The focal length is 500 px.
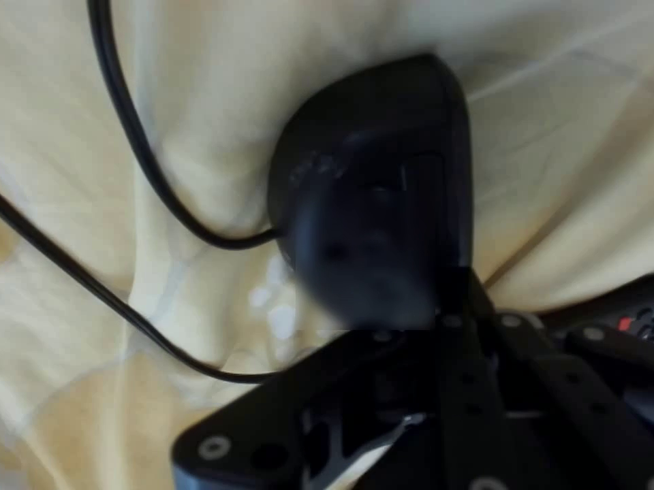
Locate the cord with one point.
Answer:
[234,242]

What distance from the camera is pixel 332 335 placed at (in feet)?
0.723

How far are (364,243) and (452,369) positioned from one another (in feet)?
0.200

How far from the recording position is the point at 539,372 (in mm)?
96

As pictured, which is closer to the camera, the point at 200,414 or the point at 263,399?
the point at 263,399

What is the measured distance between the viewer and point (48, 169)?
172 mm

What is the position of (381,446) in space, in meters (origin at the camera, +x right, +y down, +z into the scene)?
(0.013, 0.048, 0.118)

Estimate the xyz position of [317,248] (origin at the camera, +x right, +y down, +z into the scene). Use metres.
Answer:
(-0.003, 0.001, 0.156)

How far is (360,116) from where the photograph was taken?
0.142 m

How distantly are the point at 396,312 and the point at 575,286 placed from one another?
0.097m

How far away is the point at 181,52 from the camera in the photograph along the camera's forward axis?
0.146 m

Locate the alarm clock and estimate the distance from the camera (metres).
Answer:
(366, 170), 0.143 metres

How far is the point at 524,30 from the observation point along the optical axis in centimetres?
15.4

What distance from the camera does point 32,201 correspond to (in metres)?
0.179

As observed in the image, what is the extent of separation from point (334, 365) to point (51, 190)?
12.6 centimetres

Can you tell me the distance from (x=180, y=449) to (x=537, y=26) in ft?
0.501

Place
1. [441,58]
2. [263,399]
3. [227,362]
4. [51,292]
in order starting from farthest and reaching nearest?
[227,362], [51,292], [441,58], [263,399]

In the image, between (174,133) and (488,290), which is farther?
(488,290)

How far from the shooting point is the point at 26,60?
0.152m
